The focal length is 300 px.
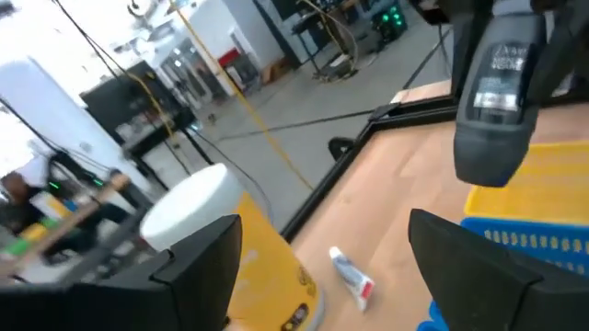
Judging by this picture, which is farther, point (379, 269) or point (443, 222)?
point (379, 269)

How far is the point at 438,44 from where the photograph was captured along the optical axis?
3.414m

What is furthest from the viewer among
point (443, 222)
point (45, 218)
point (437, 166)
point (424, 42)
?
point (424, 42)

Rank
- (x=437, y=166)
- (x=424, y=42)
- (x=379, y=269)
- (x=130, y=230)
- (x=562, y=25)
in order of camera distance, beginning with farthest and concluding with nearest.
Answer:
(x=424, y=42) > (x=130, y=230) > (x=437, y=166) > (x=379, y=269) > (x=562, y=25)

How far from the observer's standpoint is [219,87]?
5.816 m

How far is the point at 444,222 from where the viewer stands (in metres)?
0.092

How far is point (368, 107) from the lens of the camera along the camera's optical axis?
300.3cm

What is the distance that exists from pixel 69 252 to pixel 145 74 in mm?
1558

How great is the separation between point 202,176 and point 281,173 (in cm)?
254.0

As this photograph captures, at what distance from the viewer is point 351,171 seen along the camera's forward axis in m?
0.587

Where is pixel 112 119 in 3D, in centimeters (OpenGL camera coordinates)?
(-151.8, 40.3, -243.8)

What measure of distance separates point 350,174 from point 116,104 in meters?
2.510

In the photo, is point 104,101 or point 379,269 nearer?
point 379,269

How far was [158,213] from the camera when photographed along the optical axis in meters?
0.289

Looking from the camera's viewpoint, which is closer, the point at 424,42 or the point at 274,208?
the point at 274,208

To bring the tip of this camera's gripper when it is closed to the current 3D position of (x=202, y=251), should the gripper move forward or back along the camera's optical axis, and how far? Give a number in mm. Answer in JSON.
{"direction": "back", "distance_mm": 37}

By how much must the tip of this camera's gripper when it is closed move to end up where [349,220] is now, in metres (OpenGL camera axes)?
(0.073, -0.063, -0.364)

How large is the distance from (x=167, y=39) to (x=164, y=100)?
2.918 metres

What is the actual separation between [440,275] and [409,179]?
413 mm

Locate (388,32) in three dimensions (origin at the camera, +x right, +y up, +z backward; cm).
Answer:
(140.0, 207.6, -451.4)

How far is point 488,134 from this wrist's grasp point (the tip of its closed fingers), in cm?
13.8

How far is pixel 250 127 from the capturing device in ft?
16.167

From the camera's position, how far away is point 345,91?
3809 millimetres

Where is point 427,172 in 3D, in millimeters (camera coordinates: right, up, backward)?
(205, -6, -466)

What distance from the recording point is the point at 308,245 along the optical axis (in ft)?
1.564

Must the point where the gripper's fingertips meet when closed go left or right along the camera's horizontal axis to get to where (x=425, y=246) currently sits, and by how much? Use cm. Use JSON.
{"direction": "right", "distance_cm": 3.1}
